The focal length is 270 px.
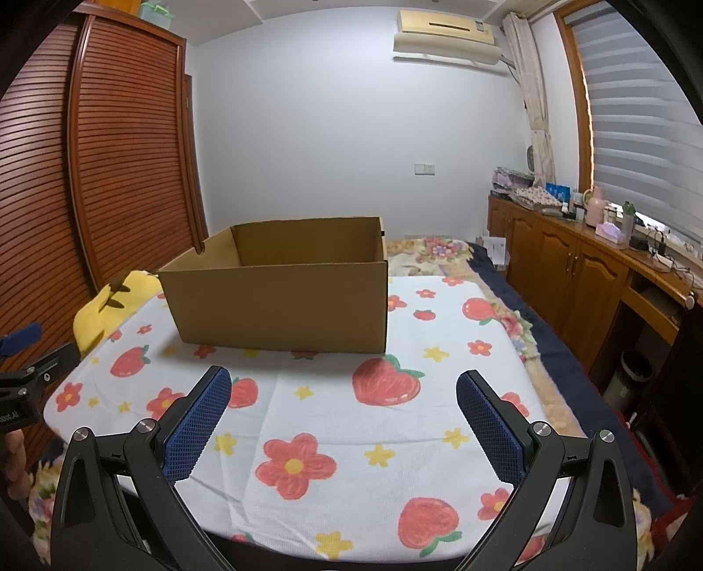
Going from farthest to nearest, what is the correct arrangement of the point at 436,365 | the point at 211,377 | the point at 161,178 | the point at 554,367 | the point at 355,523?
the point at 161,178 → the point at 554,367 → the point at 436,365 → the point at 355,523 → the point at 211,377

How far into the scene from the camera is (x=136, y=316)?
437mm

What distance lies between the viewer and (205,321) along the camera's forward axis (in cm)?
33.6

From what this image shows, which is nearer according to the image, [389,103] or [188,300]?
[188,300]

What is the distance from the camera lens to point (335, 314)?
0.309m

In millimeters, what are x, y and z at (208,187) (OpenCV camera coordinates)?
(-1251, -950, 2137)

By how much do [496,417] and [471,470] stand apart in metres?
0.166

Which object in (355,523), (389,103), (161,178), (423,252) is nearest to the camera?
(355,523)

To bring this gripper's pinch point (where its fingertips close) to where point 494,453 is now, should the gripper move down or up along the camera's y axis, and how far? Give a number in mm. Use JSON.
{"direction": "down", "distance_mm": 18}

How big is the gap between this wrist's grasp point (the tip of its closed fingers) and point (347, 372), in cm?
18.7

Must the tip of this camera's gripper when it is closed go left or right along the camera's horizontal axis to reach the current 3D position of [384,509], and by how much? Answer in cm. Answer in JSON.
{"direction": "right", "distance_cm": 3.0}

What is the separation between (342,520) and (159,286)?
858mm

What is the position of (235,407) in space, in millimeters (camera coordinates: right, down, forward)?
(-119, 127, 259)

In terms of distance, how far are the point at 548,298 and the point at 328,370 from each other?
159.4 cm

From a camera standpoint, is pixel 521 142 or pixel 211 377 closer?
pixel 211 377

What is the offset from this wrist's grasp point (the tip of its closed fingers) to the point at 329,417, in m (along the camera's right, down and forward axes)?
(-0.016, 0.089, 0.119)

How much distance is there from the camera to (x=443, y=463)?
0.189 metres

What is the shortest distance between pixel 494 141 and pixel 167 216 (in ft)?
8.013

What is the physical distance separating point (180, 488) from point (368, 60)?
2.502 m

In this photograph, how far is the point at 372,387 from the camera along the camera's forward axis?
28.3cm

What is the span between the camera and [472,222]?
2162 mm

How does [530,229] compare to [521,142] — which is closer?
[530,229]

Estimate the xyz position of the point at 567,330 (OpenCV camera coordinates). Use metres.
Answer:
(1.232, 0.221, 1.110)

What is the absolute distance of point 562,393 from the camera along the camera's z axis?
497mm

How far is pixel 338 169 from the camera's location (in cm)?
204.3

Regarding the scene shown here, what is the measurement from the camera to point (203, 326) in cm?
34.1

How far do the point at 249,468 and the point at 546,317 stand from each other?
5.743 feet
